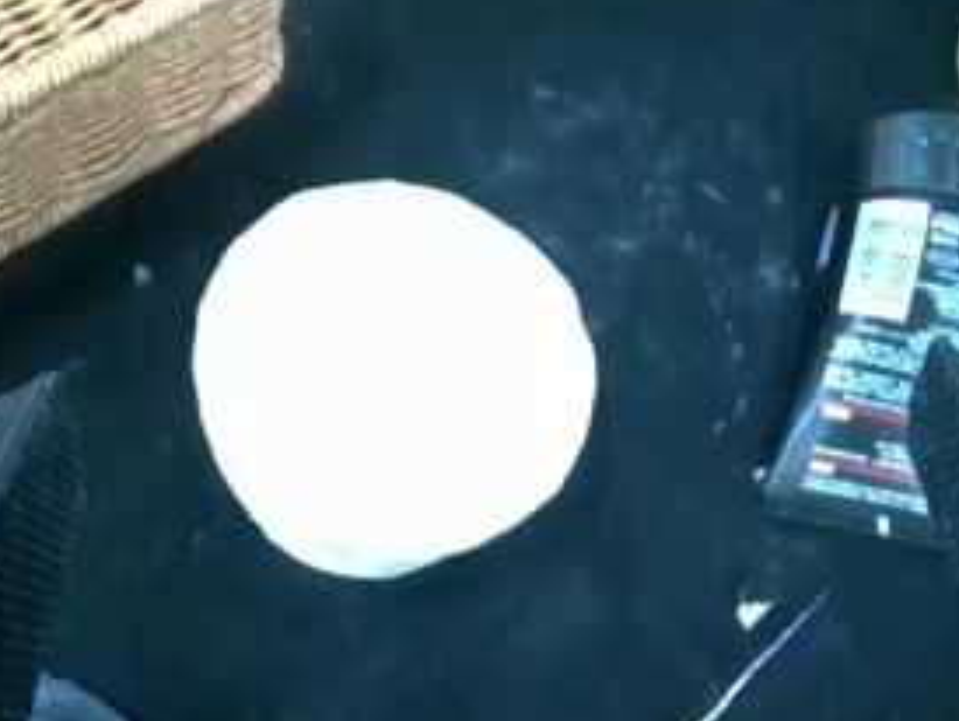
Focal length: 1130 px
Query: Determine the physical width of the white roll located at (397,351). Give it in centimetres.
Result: 10.5 cm
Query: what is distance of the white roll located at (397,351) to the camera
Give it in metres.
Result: 0.290 m
